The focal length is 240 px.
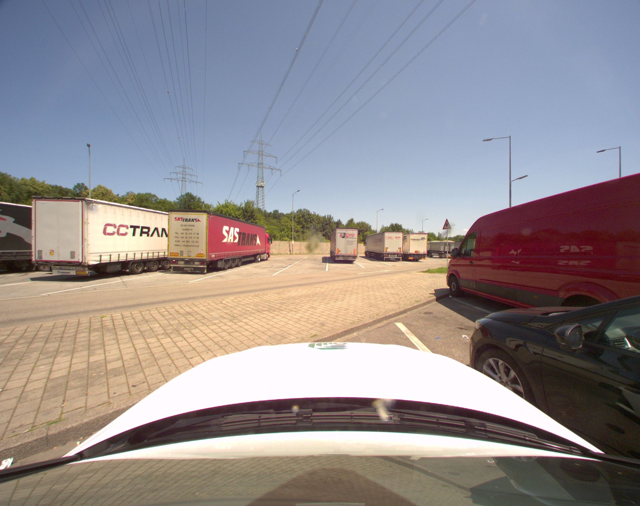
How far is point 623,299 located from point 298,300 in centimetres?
597

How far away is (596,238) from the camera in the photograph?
3.52 m

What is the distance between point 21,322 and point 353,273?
47.1 feet

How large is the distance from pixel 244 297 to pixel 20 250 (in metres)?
16.5

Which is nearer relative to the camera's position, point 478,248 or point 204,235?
point 478,248

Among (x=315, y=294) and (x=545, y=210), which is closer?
(x=545, y=210)

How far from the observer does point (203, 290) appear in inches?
370

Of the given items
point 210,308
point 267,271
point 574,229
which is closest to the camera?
point 574,229

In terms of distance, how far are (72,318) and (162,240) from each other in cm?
1288

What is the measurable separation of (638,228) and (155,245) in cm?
2009

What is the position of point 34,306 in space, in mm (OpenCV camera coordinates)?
(-8206, 1541, 6768)

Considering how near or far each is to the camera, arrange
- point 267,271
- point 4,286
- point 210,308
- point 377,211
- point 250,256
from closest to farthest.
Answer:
1. point 210,308
2. point 4,286
3. point 267,271
4. point 250,256
5. point 377,211

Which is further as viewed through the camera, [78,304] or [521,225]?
[78,304]

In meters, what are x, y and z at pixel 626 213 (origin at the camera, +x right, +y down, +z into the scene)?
(4.01, -0.50, 3.18)

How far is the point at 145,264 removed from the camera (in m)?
15.4

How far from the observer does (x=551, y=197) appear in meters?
4.36

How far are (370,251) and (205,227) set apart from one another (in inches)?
1264

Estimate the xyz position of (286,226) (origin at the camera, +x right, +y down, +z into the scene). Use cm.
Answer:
(-819, -520, 5135)

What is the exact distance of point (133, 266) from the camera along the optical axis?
1432 cm

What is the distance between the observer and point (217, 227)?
16.3 metres

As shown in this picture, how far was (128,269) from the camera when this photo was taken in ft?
46.3

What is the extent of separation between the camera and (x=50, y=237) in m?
11.5

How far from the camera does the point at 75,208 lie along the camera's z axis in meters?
11.4
